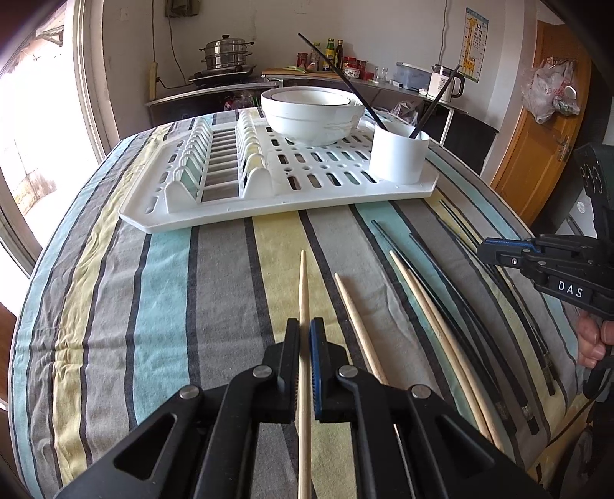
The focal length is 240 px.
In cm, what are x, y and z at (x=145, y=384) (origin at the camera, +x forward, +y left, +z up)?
(11.3, 10.2, -7.8)

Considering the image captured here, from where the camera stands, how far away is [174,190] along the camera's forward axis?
187mm

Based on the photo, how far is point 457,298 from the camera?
170 mm

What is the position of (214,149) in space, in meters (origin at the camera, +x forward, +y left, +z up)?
(0.307, 0.133, 0.172)

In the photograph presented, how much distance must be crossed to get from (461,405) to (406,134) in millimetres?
298

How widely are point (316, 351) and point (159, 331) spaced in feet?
0.384

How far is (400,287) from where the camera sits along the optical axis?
174mm

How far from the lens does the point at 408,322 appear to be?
0.507 feet

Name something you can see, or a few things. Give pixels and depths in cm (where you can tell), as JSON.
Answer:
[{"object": "white bowl", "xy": [313, 115], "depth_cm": 24.9}, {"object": "rack", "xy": [215, 215], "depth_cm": 19.4}, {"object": "wooden chopstick", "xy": [303, 284]}]

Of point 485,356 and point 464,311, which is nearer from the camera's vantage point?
point 485,356

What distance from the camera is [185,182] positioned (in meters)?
0.207

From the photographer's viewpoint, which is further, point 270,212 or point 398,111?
point 398,111

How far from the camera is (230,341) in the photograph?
141mm

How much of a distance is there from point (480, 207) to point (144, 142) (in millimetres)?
630

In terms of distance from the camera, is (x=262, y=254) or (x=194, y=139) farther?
(x=194, y=139)

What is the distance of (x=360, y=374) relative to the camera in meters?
0.075

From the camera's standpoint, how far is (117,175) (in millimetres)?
281

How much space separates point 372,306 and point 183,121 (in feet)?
1.853
